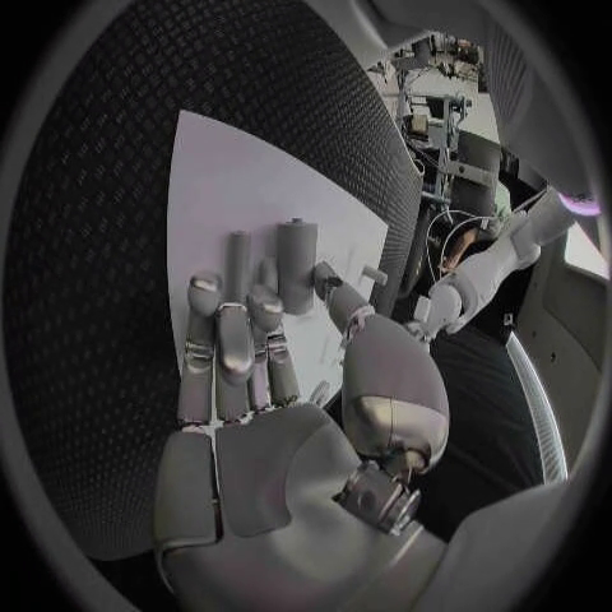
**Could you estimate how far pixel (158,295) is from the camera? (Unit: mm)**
Somewhere near 92 mm.

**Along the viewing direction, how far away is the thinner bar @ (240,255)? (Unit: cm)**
I'd estimate 11.1 cm.

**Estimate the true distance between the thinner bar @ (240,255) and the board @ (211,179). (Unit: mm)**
approx 46 mm

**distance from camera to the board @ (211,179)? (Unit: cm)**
Its depth is about 9.1 cm.

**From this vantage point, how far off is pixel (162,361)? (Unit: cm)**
Pixel (162,361) sits about 10.5 cm away.

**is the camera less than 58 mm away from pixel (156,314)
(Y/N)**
N

